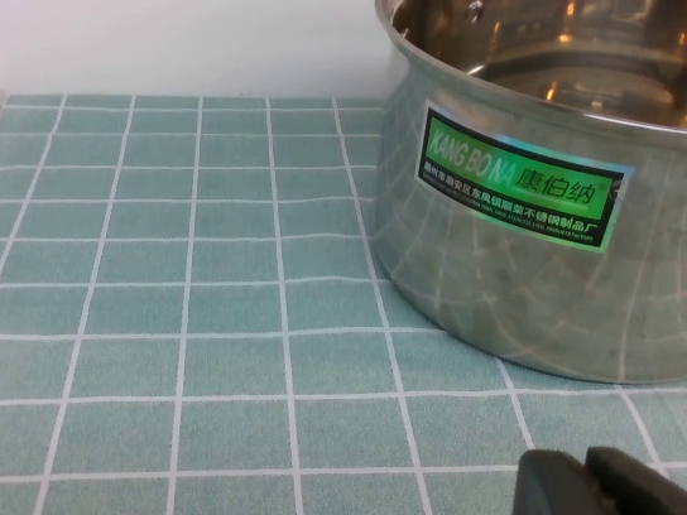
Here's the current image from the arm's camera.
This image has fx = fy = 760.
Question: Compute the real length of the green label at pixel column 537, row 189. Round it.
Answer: approximately 0.08 meters

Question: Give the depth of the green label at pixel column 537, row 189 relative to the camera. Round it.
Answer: approximately 0.30 meters

